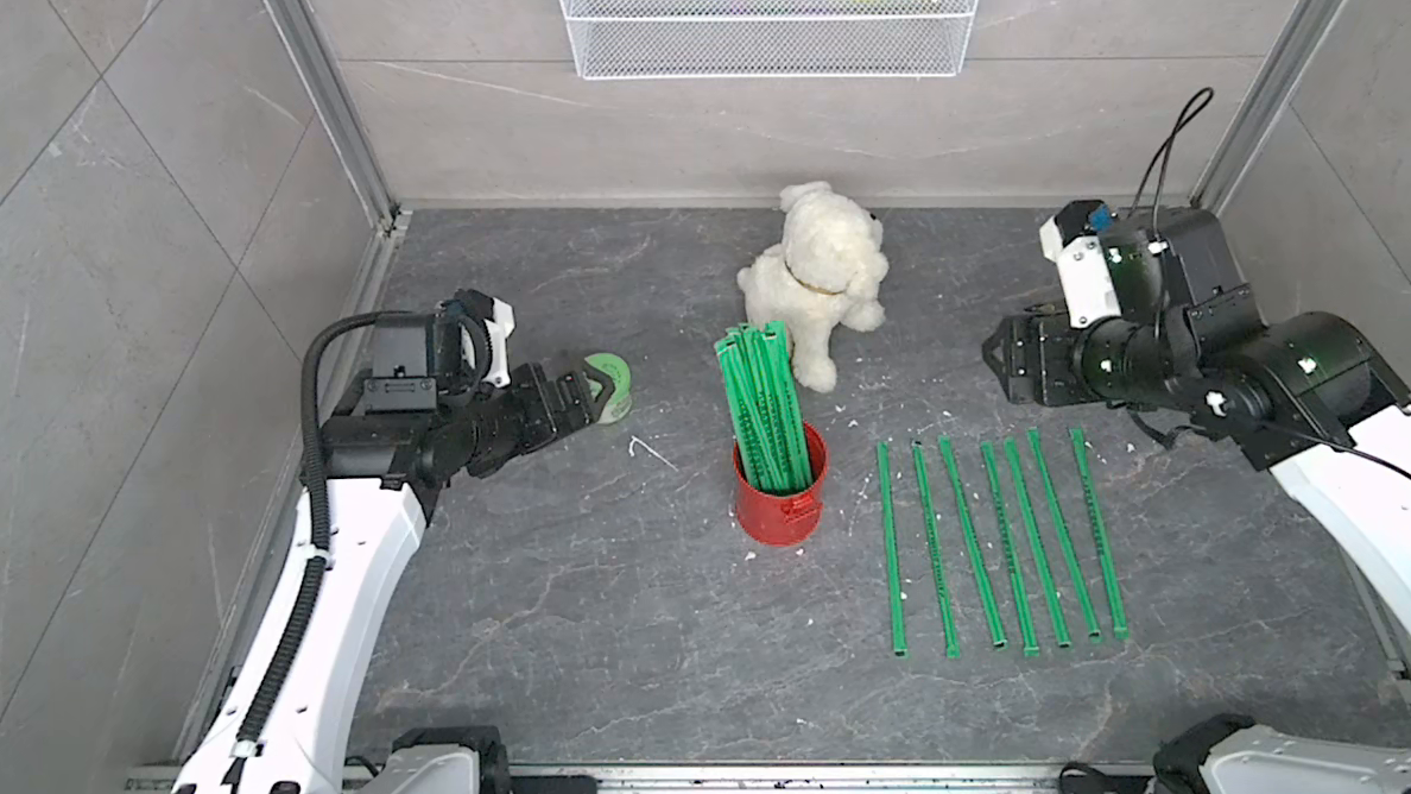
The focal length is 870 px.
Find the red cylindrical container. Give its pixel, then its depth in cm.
(777, 520), 85.0 cm
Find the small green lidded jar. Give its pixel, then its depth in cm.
(612, 365), 100.4 cm
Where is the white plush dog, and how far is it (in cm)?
(826, 276), 94.2 cm
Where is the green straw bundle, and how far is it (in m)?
(758, 358), 0.843 m
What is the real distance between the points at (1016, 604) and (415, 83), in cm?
94.5
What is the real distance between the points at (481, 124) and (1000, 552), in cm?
84.4
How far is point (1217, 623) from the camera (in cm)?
86.5
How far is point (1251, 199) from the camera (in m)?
1.209
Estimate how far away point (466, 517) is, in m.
0.938
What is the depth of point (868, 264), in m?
0.928
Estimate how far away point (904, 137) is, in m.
1.190
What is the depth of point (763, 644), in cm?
85.2
